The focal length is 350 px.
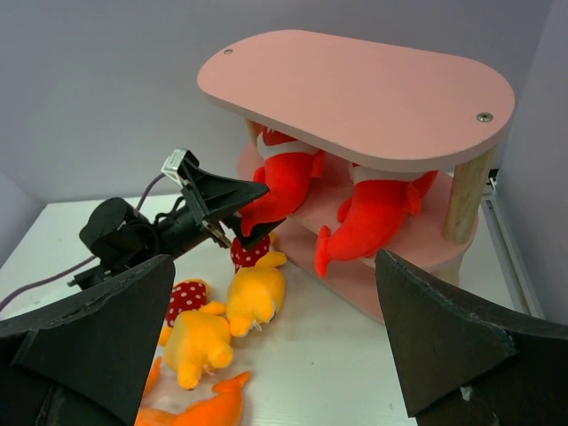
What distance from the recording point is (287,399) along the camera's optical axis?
520 mm

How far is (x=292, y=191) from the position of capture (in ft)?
1.584

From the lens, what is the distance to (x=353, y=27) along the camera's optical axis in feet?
1.823

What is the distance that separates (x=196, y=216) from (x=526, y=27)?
22.12 inches

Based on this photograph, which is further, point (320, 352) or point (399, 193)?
point (320, 352)

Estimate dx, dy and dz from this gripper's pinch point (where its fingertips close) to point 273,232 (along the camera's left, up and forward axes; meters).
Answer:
(0.019, -0.014, 0.557)

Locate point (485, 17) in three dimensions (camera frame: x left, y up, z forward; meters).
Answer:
(-0.301, 0.299, 0.522)

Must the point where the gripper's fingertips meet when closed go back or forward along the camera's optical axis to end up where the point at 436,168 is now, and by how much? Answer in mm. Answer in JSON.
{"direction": "forward", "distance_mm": 138}

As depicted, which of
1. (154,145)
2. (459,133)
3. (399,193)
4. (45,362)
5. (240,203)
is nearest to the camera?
(45,362)

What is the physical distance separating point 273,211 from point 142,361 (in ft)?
1.243

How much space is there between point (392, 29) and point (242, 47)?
0.243 meters

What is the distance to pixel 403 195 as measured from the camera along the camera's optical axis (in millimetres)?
390

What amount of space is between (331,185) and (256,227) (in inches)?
4.94

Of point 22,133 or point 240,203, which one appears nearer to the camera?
point 240,203

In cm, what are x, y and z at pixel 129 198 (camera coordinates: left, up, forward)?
(41.4, 4.6, 92.4)

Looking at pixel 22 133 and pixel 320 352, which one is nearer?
pixel 320 352

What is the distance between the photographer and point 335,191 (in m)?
0.504

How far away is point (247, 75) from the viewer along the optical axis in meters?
0.439

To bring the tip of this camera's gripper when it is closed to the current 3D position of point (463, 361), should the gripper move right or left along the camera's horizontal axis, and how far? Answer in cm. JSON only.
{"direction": "right", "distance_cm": 4.4}

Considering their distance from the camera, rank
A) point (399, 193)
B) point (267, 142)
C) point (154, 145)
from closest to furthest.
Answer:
1. point (399, 193)
2. point (267, 142)
3. point (154, 145)

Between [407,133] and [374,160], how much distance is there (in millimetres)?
39

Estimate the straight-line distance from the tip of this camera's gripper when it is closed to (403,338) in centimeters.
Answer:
6.0

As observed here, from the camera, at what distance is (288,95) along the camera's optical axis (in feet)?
1.266

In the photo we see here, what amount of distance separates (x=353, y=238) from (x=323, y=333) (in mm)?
239

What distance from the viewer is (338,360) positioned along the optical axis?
21.28 inches

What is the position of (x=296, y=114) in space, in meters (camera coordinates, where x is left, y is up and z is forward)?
(-0.011, 0.104, 0.359)

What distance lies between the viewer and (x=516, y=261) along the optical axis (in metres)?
0.600
